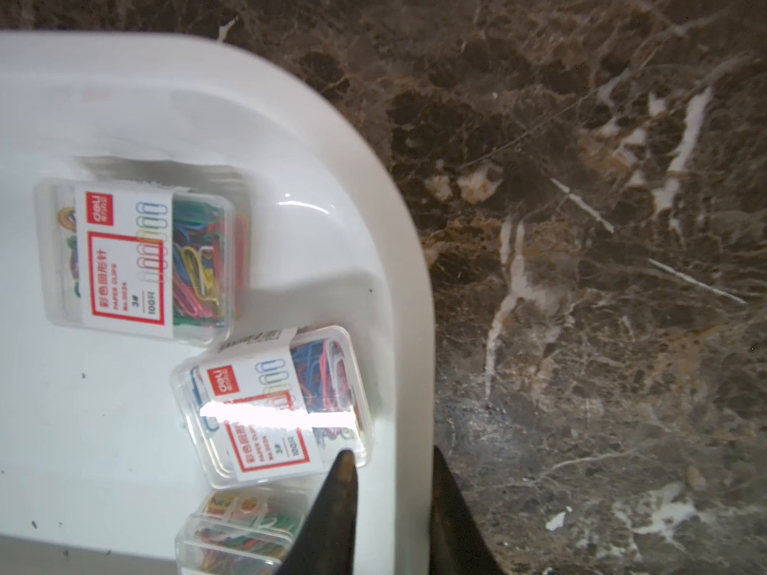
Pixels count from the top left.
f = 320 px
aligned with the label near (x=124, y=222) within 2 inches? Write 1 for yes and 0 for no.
0

